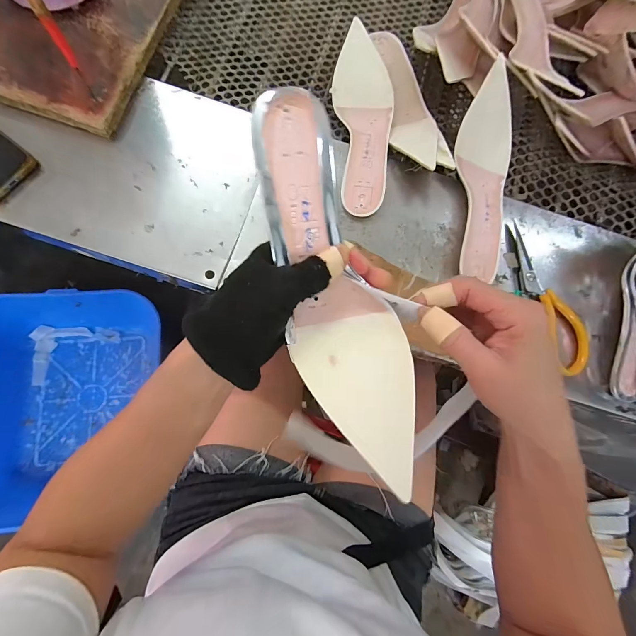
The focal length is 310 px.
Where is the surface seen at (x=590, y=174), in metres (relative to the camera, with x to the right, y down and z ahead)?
(0.381, -0.201, 0.434)

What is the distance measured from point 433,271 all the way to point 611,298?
232 millimetres

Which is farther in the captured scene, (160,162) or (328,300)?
(160,162)

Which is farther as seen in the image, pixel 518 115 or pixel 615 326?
pixel 518 115

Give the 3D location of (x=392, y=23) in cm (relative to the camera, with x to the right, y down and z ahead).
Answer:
(11.5, -45.6, 48.2)

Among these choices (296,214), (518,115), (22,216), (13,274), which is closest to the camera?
(296,214)

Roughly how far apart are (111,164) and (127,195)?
43mm

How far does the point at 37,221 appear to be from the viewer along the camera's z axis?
353 millimetres

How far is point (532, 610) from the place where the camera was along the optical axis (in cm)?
23.6

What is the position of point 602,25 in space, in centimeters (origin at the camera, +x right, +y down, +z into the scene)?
(33.4, -34.4, 36.5)

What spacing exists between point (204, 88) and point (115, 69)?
0.336 ft

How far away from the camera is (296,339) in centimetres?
21.9

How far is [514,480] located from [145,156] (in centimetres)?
50.0

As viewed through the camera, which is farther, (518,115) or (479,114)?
(518,115)

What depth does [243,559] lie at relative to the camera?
285 mm

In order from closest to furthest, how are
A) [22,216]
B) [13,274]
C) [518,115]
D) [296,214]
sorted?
[296,214] < [22,216] < [518,115] < [13,274]

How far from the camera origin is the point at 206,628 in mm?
168

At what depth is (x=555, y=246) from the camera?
40.3 cm

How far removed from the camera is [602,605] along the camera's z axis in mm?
222

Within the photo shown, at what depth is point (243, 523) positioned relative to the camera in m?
0.342

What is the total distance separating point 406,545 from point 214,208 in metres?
0.493

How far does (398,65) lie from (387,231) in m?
0.254

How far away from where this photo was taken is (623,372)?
0.368 metres
